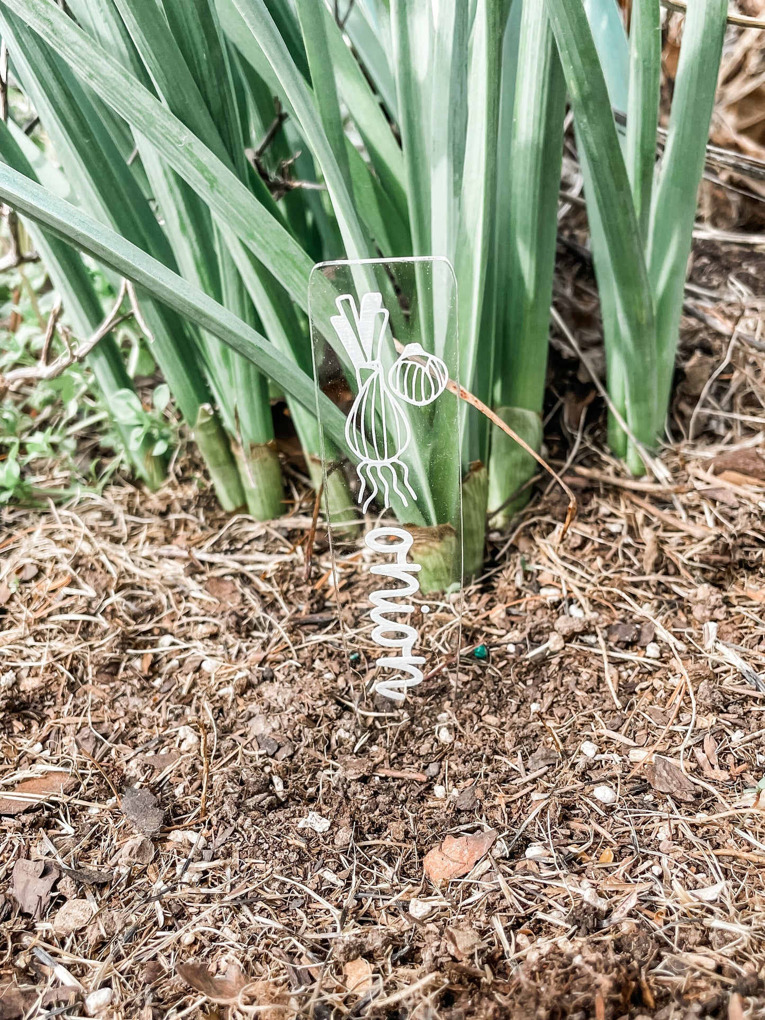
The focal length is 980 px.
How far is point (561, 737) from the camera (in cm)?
26.6
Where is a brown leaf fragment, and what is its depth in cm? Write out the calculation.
Pixel: (457, 855)
Opposite edges: (425, 873), (496, 833)
Apparent span = sqrt((496 - 425)**2 + (873 - 833)**2) = 81 px
True span ~ 2.0 cm
Distance from the camera = focal length * true span / apparent span = 980 * 2.0 / 81 = 24.2 cm
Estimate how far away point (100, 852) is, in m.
0.251
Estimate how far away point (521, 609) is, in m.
0.301
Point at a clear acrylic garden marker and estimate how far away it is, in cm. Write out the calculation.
Pixel: (390, 460)
Opposite edges: (378, 261), (403, 698)
Apparent span = sqrt((403 - 378)**2 + (698 - 261)**2) = 438 px
True span ~ 11.8 cm
Distance from the camera = focal length * true span / apparent span = 980 * 11.8 / 438 = 26.4 cm
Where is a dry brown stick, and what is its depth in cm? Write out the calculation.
Pixel: (510, 432)
Opposite edges: (394, 340), (575, 507)
Apparent span = sqrt((575 - 394)**2 + (507 - 340)**2) = 246 px
True span ~ 6.4 cm
Distance from the camera = focal length * true span / apparent span = 980 * 6.4 / 246 = 25.5 cm
